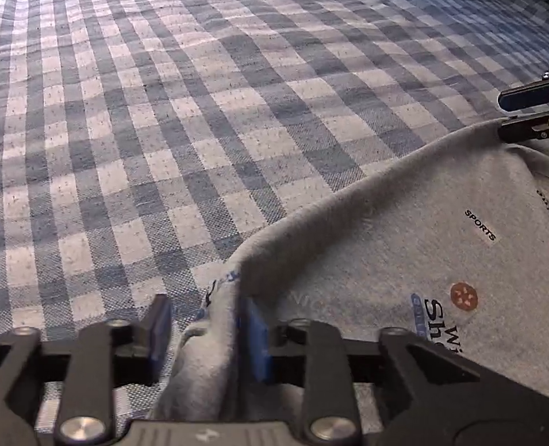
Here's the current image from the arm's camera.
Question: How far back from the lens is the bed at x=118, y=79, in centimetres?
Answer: 29.8 cm

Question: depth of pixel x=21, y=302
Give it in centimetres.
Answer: 17.6 cm

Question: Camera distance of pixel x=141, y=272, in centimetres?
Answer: 19.7 cm

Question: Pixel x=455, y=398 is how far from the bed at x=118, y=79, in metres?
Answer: 0.309 m

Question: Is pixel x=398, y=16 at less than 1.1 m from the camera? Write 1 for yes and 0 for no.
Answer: 1

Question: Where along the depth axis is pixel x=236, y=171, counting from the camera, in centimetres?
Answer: 24.9 cm

